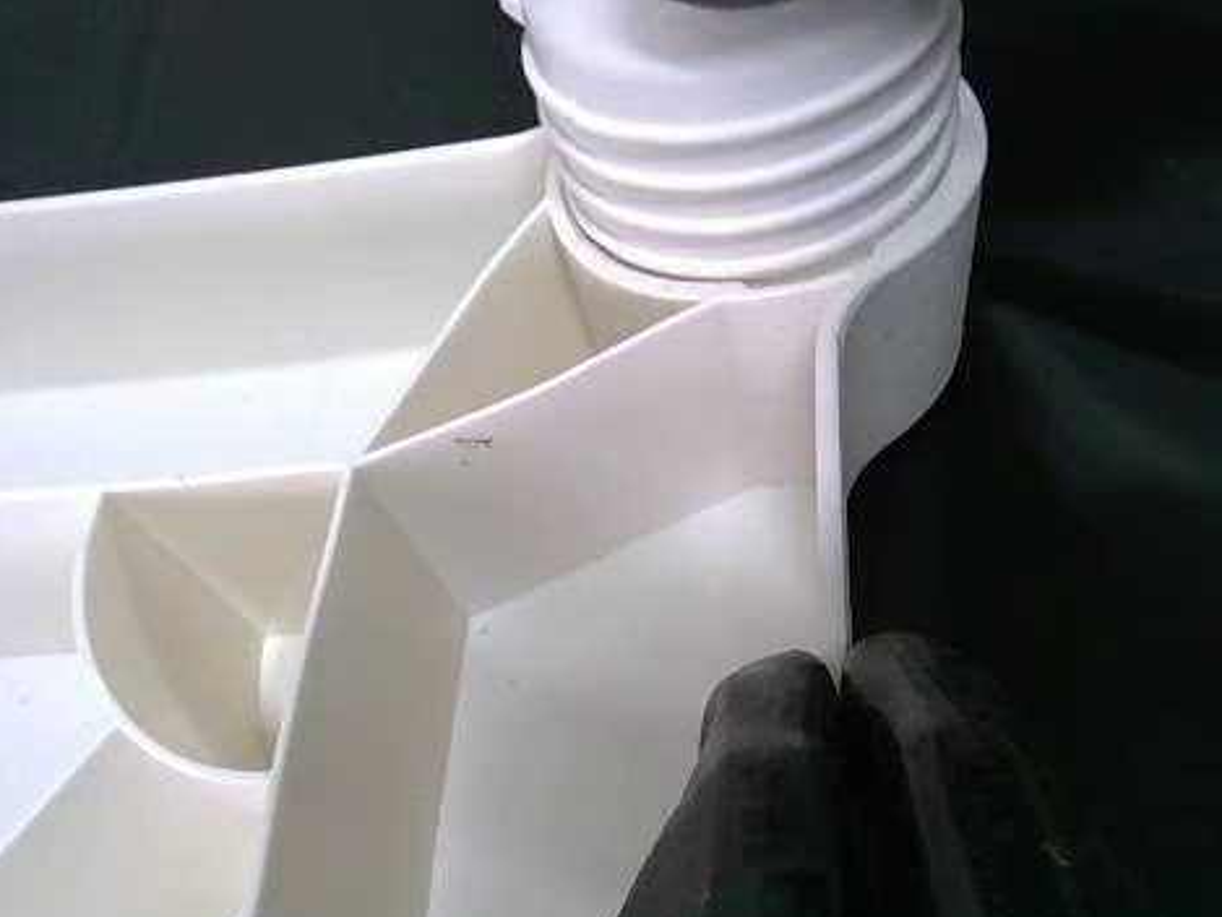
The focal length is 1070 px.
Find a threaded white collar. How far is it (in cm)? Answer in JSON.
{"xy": [746, 147], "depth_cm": 11.7}
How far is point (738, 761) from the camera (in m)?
0.070
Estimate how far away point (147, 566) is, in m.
0.154
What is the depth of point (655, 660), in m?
0.154
